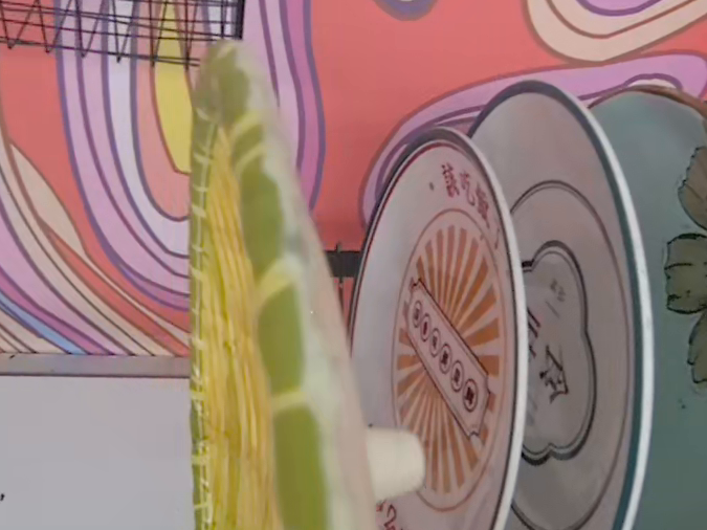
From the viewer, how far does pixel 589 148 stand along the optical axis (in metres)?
0.23

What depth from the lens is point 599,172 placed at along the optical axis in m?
0.23

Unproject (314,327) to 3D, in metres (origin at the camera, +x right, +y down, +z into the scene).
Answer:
(-0.004, 0.005, 0.066)

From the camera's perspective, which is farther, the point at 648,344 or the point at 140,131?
the point at 140,131

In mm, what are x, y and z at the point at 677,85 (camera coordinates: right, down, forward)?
(241, -125, 513)

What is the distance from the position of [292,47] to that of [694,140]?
0.29 m

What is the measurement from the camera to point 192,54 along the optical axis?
47.9 cm

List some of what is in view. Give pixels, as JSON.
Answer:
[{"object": "yellow striped plate", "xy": [247, 382]}]

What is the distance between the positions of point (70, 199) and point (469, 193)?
381mm

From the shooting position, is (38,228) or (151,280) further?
(151,280)

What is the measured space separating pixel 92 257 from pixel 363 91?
0.842 feet

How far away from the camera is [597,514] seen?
0.22 metres

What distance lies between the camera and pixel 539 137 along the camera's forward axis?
281mm

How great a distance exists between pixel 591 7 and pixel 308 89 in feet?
0.66

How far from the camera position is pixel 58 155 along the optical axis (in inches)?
20.46

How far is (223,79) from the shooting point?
0.10 m

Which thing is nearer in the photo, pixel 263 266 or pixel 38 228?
pixel 263 266

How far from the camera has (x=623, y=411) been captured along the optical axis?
0.23m
